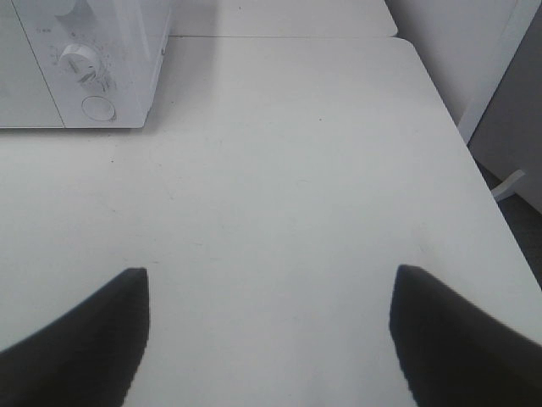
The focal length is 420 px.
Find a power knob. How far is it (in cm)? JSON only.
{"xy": [80, 59], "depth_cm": 42.6}
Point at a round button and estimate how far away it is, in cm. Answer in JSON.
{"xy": [98, 108], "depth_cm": 48.9}
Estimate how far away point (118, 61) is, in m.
0.45
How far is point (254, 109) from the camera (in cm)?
57.4
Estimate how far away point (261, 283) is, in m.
0.39
